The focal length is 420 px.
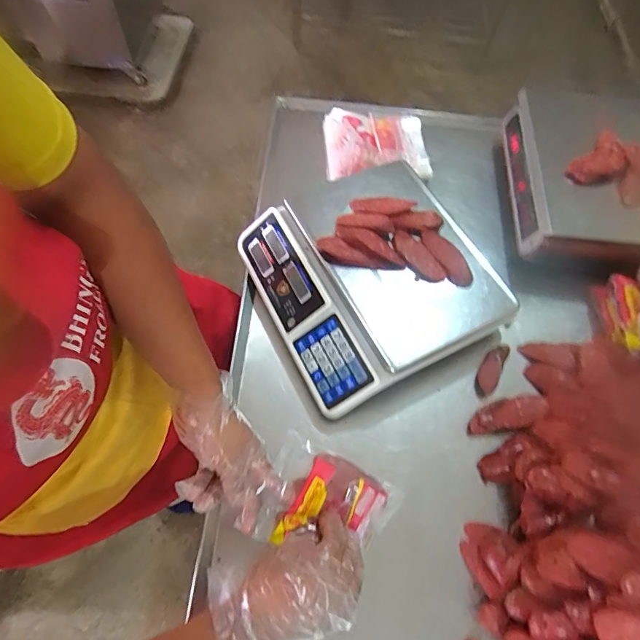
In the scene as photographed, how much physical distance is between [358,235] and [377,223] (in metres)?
0.034

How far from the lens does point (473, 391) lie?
63.8 centimetres

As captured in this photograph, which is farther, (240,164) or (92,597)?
(240,164)

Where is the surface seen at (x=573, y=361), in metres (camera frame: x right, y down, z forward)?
(0.396, 0.064, 0.652)

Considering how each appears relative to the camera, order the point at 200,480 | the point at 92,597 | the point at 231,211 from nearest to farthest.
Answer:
the point at 200,480, the point at 92,597, the point at 231,211

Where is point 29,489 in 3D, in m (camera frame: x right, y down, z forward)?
(-0.277, 0.161, 0.404)

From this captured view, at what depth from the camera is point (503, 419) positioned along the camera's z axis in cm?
60.2

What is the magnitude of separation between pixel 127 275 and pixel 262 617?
1.242ft

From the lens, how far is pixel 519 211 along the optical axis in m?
0.746

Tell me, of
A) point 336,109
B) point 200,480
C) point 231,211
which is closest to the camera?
point 200,480

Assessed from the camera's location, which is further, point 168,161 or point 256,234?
point 168,161

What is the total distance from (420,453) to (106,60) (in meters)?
2.074

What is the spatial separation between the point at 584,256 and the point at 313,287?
463 mm

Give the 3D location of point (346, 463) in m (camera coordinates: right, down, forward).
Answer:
(0.036, 0.194, 0.568)

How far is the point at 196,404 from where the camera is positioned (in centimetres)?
46.9

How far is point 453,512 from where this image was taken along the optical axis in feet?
1.832

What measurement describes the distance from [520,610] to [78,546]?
0.543m

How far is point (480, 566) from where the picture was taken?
51.7 centimetres

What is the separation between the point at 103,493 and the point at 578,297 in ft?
2.520

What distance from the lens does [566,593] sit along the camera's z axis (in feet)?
1.490

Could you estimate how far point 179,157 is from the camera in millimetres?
1830

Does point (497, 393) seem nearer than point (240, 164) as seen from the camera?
Yes

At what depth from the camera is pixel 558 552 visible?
46.5 centimetres
